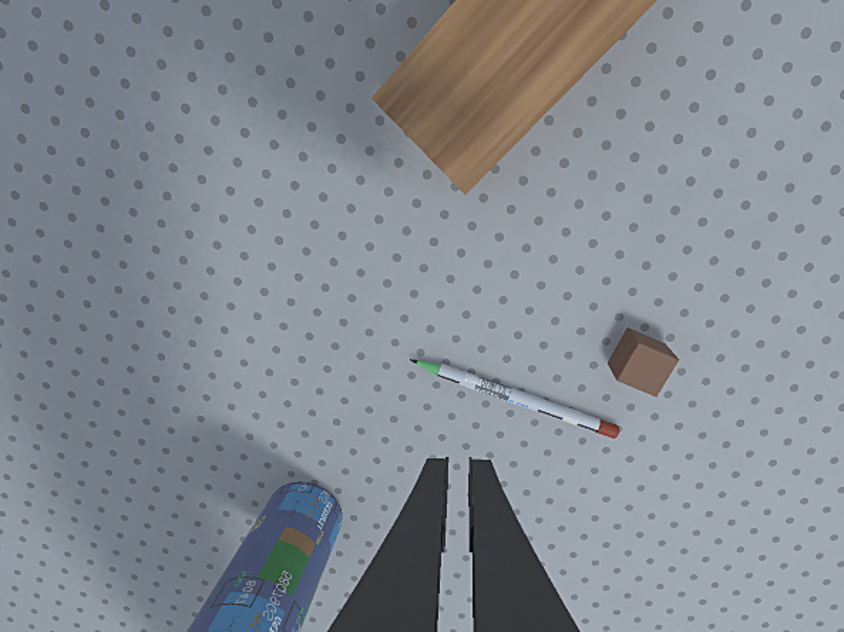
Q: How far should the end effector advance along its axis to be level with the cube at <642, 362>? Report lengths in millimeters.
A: 138 millimetres
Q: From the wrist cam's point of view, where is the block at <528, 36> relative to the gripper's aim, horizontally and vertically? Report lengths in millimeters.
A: 29 millimetres to the right, 131 millimetres up
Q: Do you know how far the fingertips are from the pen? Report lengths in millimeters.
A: 173 millimetres
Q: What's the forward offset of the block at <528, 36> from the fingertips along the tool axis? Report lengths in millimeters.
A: 115 millimetres
